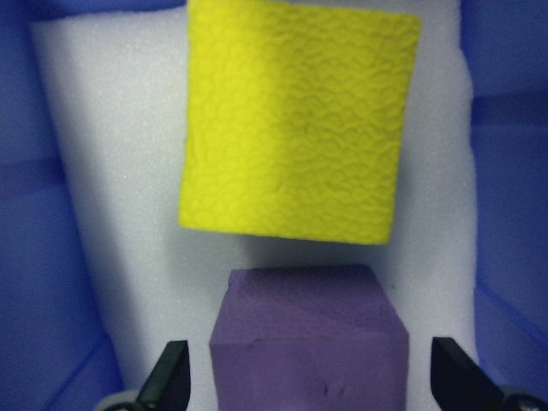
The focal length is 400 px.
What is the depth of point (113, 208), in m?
0.17
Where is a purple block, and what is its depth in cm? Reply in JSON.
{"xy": [306, 338], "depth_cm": 12.1}
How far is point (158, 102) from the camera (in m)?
0.16
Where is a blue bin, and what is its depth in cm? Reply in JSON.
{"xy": [57, 361], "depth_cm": 14.8}
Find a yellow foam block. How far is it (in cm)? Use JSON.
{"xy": [297, 87], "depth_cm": 10.2}
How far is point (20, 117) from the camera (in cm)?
14.5
